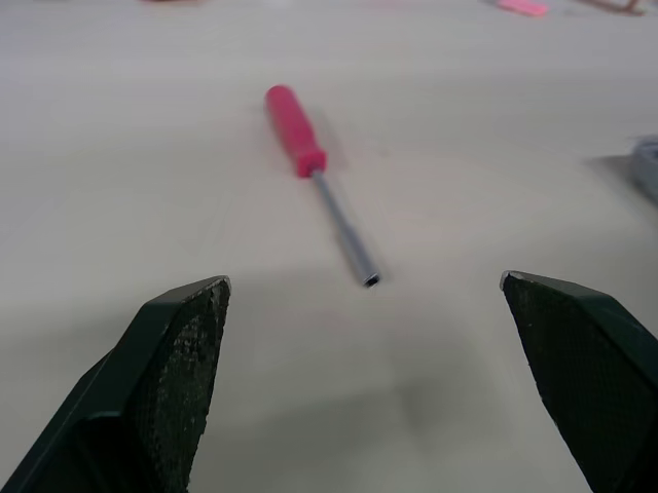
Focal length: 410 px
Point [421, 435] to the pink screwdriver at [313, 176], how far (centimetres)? My estimate is 14.3 cm.
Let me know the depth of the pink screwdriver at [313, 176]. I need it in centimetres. Estimated at 22.0 cm.
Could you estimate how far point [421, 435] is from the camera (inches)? Depth: 4.7 in.
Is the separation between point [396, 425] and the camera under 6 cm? No.
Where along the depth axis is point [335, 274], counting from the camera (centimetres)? Roughly 17.2 cm.
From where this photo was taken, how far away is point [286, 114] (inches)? It's about 9.6 in away.
